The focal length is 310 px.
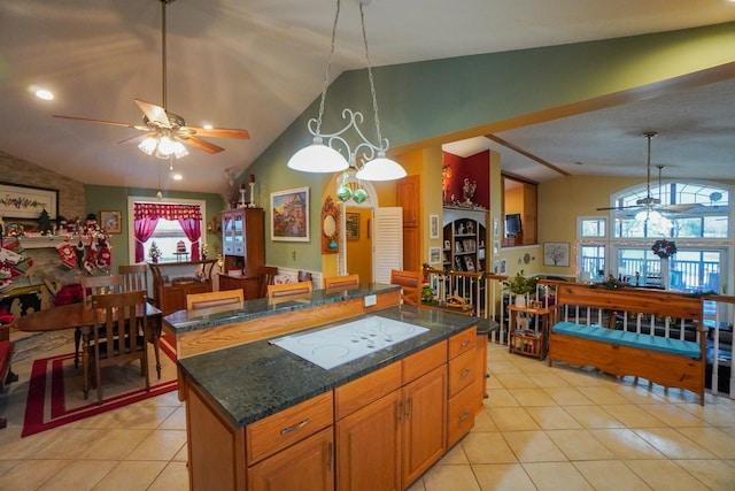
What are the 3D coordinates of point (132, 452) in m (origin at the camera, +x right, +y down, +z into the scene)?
(-1.62, 1.43, 2.15)

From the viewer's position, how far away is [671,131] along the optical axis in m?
3.87

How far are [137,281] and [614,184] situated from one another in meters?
10.6

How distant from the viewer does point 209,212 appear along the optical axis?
647 cm

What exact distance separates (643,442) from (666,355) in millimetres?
1028

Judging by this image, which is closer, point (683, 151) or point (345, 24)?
point (345, 24)

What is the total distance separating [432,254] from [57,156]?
564cm

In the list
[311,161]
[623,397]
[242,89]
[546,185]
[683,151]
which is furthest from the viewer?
[546,185]

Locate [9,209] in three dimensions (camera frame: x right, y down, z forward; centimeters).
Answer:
(-492, -49, 429)

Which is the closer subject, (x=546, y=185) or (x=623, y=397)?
(x=623, y=397)

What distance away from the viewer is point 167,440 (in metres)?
2.27

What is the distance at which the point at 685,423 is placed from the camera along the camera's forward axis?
94.1 inches

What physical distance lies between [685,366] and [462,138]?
280 centimetres

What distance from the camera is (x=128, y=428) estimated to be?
7.98ft

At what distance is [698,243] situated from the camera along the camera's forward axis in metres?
6.84

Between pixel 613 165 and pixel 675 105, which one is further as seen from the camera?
pixel 613 165

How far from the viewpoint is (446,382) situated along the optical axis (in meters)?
1.89

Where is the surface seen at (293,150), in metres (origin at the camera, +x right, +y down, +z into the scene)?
(-1.10, -1.41, 4.61)

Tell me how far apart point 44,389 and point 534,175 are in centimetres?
970

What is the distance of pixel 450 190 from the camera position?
6.30 metres

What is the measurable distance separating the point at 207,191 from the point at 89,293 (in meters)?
2.73

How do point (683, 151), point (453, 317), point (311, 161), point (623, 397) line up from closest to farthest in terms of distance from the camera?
1. point (311, 161)
2. point (453, 317)
3. point (623, 397)
4. point (683, 151)

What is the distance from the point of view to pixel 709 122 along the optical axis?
11.2 ft
